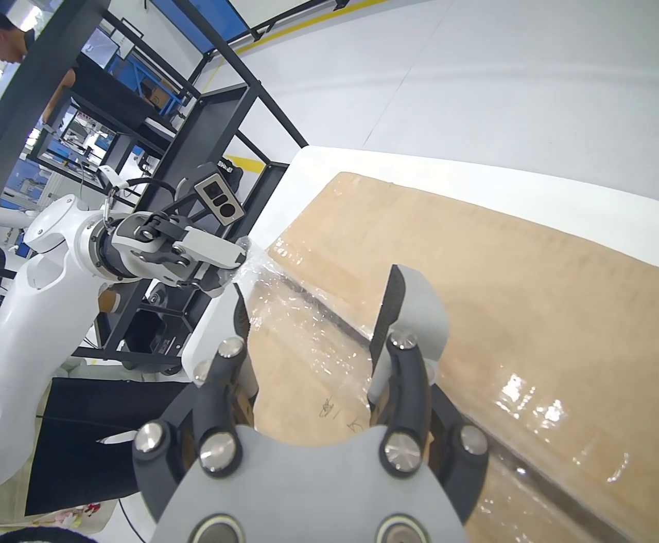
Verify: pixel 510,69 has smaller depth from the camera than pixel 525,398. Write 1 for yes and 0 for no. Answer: 0
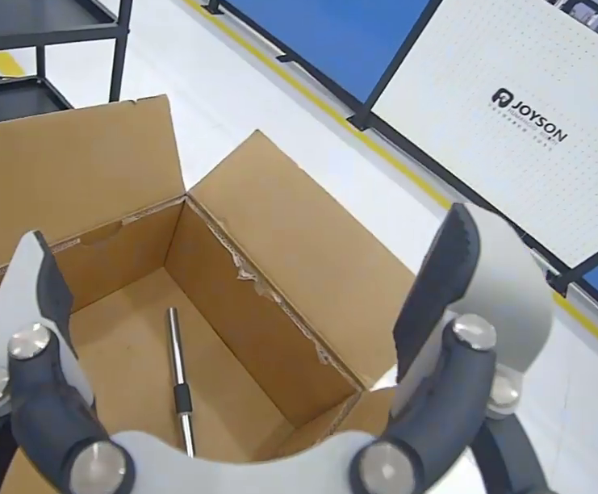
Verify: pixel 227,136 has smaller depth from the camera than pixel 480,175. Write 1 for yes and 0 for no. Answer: 1
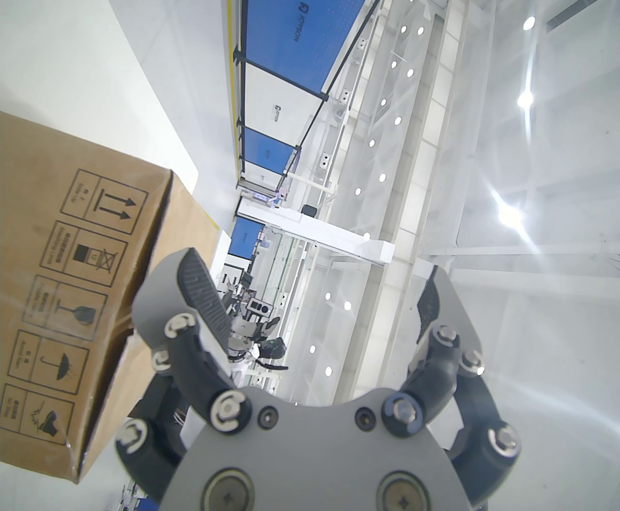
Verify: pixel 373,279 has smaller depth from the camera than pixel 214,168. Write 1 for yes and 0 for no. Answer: 0
